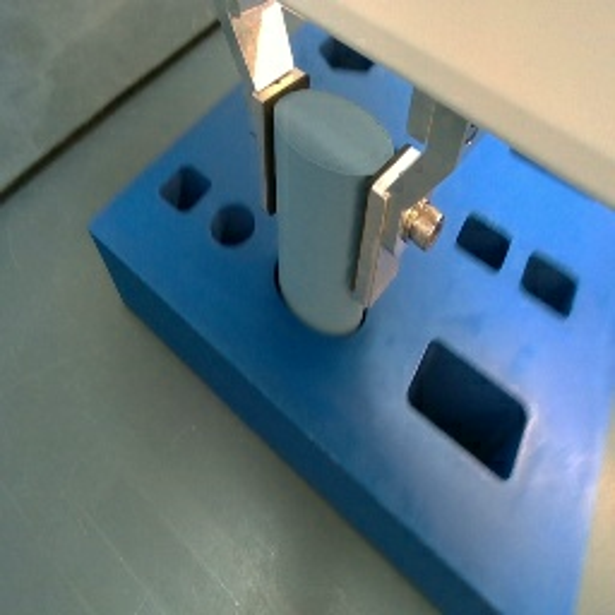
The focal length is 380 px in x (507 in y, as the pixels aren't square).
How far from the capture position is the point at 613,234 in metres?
0.19

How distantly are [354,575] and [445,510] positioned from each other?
2.18 inches

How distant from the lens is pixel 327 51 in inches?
10.32

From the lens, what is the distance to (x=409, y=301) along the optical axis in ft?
0.55

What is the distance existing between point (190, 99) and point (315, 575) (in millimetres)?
277

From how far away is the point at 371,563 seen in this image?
16.6cm

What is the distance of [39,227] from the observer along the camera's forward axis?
245 millimetres

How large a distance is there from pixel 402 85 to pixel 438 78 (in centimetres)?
19.1

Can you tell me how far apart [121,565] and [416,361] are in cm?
14.4

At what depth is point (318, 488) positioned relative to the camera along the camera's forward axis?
0.566ft

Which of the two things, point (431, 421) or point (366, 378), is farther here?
point (431, 421)

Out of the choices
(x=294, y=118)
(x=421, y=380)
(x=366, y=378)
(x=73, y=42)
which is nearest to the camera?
(x=294, y=118)

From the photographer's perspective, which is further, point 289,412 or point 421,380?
point 421,380

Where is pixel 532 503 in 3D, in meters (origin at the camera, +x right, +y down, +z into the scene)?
(0.082, 0.051, 0.132)

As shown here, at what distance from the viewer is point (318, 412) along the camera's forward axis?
0.474 feet

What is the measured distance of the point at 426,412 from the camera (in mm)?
194

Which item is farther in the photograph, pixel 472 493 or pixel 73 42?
pixel 73 42

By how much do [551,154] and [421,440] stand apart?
3.85 inches

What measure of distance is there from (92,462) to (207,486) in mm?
58

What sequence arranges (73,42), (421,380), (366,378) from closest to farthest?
(366,378)
(421,380)
(73,42)

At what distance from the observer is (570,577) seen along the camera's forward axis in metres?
0.12

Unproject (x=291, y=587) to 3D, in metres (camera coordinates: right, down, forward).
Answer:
(-0.004, 0.090, 0.161)

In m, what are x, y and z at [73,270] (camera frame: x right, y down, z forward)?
(-0.141, -0.019, 0.231)
